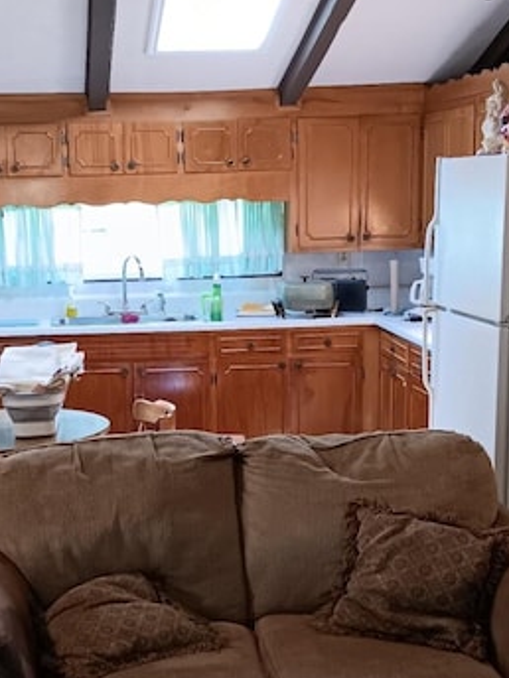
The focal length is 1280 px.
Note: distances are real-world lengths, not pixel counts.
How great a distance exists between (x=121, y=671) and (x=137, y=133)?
4.92 metres

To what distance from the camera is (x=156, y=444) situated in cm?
354

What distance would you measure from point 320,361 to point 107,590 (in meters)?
4.36

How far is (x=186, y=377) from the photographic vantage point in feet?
24.0

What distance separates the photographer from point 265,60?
7080 millimetres

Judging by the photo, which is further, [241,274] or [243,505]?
[241,274]

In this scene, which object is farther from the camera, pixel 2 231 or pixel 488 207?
pixel 2 231

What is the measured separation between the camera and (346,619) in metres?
3.18

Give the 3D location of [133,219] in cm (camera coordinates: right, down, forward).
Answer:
(-74, -72, 789)

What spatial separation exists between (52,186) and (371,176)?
1.85m

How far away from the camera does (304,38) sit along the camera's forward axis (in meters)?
6.79

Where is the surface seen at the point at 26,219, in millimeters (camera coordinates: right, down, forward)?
(-1361, -704, 7746)

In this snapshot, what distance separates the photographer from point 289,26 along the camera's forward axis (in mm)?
6677

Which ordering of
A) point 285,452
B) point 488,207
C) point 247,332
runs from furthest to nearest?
point 247,332 > point 488,207 > point 285,452

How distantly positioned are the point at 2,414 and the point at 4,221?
9.55 ft

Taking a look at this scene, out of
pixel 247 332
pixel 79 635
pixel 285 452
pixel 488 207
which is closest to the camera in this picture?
pixel 79 635

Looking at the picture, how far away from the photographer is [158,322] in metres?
7.60

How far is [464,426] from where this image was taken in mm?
4994

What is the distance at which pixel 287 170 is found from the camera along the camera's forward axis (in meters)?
7.56

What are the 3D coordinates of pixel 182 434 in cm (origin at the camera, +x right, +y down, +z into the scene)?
(-21, 27, 366)

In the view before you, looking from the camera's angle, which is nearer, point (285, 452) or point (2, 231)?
point (285, 452)

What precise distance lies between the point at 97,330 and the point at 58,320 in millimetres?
578

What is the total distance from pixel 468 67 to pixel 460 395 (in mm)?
2904
